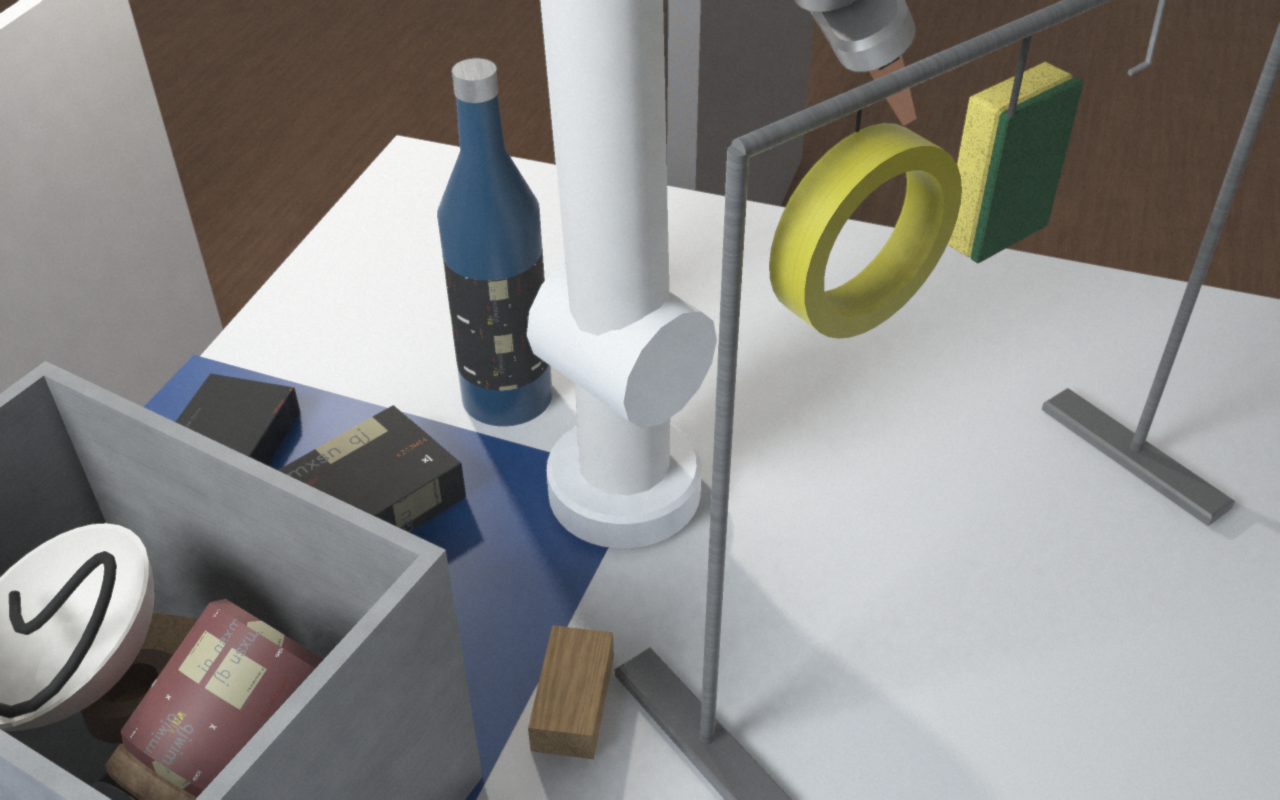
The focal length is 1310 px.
Operator: Depth reading at the sponge at (1013, 160)?
(A) 26.7 in
(B) 37.4 in
Robot: (A)
Operator: Which is the more distant of the bottle at (491, 261) and the bowl at (67, 626)?
(A) the bottle
(B) the bowl
Robot: (A)
Operator: What's the depth of pixel (1246, 381) in this frame?
(A) 78.7 in
(B) 13.2 in
(C) 24.0 in
(D) 43.4 in
Robot: (D)
Operator: Quick check: how far is pixel (1246, 381) from the bottle at (491, 261)?
(A) 53.4 in
(B) 12.0 in
(C) 25.3 in
Robot: (C)
Operator: Of pixel (101, 762) and pixel (1131, 347), which is a longer way from the camera?
(A) pixel (101, 762)
(B) pixel (1131, 347)
Robot: (B)
Operator: Pixel (437, 699) or pixel (325, 172), which one's closer?
(A) pixel (325, 172)
(B) pixel (437, 699)
Robot: (B)
Operator: how far away is pixel (437, 699) from the bowl at (67, 626)
(A) 8.9 in
(B) 4.2 in
Robot: (A)
